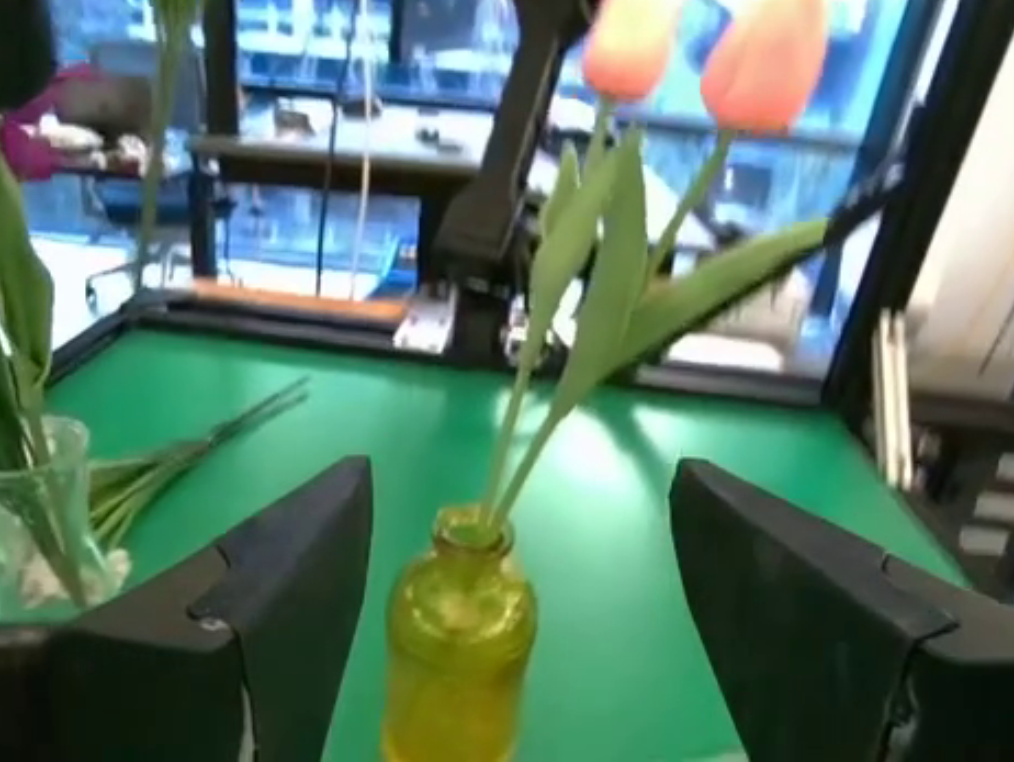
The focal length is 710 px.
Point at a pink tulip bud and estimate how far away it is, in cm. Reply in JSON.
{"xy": [767, 60], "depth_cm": 18.8}
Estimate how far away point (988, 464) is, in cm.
69.1
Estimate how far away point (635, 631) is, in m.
0.411
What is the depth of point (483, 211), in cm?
64.0
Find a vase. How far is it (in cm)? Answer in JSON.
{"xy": [464, 596], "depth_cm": 27.7}
